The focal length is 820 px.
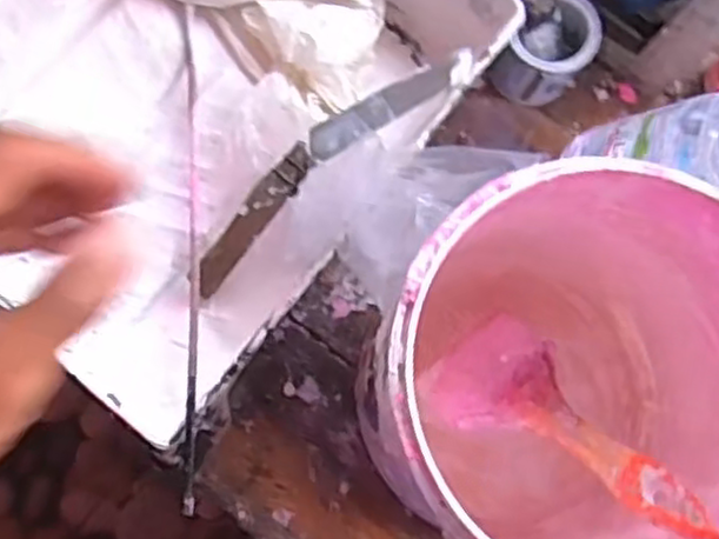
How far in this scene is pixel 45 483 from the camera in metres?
1.18

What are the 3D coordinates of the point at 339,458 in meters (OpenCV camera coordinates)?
(-0.013, 0.117, 0.513)

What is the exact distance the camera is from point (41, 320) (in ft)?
0.71

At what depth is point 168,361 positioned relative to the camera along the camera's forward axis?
0.48m

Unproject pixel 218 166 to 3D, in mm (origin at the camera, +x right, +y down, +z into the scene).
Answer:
(-87, -64, 497)

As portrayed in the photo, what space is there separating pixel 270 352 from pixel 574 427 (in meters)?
0.19

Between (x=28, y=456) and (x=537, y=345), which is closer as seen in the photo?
(x=537, y=345)

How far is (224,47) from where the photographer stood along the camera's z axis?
534mm

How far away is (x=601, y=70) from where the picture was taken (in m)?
0.57

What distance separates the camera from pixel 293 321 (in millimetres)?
524

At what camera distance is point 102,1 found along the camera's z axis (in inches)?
20.78

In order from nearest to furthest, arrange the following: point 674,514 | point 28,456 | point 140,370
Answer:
point 674,514
point 140,370
point 28,456

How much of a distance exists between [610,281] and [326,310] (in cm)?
17.4

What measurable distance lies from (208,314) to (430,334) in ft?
0.44

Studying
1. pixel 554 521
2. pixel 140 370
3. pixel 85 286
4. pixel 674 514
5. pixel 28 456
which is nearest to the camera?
pixel 85 286

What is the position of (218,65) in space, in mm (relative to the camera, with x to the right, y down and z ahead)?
(-93, -135, 527)

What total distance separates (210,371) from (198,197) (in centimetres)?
10.6

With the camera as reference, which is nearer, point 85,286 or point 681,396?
point 85,286

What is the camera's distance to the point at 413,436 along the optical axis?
13.02 inches

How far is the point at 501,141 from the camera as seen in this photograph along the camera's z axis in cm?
56.7

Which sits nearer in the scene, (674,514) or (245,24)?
(674,514)

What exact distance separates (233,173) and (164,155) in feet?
0.16
